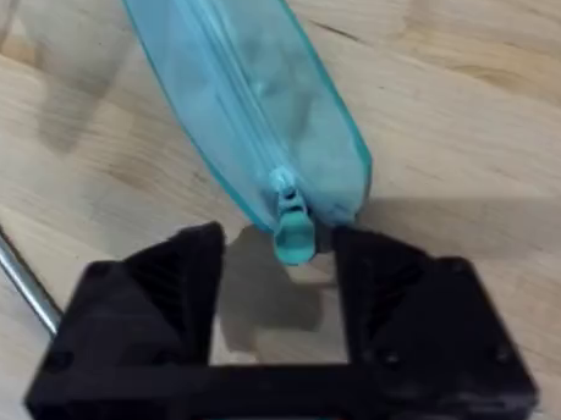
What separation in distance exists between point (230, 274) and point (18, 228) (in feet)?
0.475

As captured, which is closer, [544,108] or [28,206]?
[544,108]

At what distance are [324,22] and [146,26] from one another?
0.105 meters

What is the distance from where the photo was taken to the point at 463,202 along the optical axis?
256mm

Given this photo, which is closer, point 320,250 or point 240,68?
point 240,68

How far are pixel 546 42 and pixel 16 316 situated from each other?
14.30 inches

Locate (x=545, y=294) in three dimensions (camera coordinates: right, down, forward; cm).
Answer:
(14.6, 4.7, 24.9)

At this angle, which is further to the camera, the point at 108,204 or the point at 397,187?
the point at 108,204

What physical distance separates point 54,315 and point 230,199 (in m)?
0.133

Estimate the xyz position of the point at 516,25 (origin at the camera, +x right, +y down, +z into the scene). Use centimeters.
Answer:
(13.5, -10.6, 25.5)

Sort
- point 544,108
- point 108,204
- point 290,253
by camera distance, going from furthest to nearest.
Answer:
point 108,204 → point 544,108 → point 290,253

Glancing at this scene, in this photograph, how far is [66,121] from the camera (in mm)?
289

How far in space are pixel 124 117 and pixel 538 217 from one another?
0.254 meters

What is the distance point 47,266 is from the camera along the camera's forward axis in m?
0.287

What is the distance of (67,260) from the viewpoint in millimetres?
285

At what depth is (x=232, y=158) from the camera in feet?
0.743

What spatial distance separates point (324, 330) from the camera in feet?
0.864

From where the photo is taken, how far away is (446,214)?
0.257 metres

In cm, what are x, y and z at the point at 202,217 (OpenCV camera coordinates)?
(-4.8, 0.5, 27.5)

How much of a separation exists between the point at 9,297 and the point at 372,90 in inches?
10.45

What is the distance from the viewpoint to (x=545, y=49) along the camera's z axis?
253mm

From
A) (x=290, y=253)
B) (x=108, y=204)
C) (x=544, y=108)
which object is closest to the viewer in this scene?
(x=290, y=253)

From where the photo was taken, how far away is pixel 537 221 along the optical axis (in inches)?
9.86
